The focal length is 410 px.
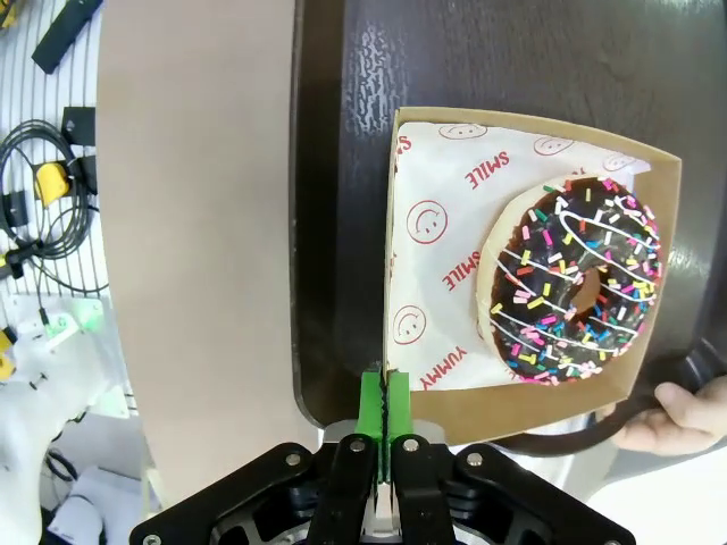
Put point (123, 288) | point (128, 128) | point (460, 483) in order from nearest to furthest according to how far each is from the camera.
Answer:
point (460, 483), point (128, 128), point (123, 288)

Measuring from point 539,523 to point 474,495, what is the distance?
0.065ft

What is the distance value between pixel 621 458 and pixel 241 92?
0.79 metres

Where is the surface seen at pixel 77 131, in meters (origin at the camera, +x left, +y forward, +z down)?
(0.429, 0.483, -0.227)

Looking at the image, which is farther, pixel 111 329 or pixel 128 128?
pixel 111 329

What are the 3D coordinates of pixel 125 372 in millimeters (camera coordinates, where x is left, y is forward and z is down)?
(419, 630, 158)

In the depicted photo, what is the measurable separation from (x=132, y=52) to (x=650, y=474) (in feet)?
3.45

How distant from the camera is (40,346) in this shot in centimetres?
50.7

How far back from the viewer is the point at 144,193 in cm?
39.7

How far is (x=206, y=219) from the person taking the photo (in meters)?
0.41

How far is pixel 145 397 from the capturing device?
0.48m

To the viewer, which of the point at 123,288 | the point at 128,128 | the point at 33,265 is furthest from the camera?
the point at 33,265

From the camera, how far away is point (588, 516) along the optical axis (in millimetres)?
69

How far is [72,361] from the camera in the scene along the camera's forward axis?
53.0 centimetres

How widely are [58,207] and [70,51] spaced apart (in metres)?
0.25

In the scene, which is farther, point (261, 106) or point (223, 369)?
point (223, 369)

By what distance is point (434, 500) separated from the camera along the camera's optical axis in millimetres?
79

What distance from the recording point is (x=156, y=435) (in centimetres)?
50.2

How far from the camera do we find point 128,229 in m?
0.41

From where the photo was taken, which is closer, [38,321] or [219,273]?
[219,273]

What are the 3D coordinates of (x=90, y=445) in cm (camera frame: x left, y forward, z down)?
(133.1, 158.3, 79.2)

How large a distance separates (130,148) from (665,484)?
3.551 ft

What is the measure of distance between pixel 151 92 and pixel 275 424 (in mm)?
418
